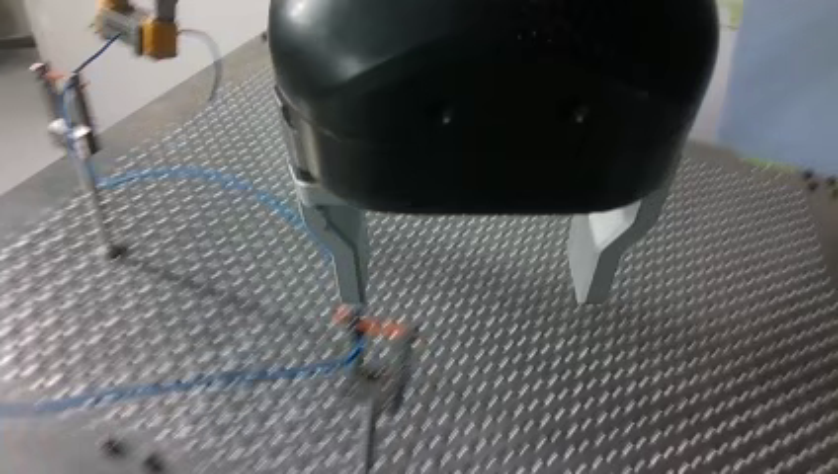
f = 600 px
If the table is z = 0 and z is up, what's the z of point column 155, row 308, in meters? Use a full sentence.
Relative to the table, the height of point column 155, row 308 is 0.000 meters.
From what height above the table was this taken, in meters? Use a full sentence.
The camera is 0.370 meters above the table.
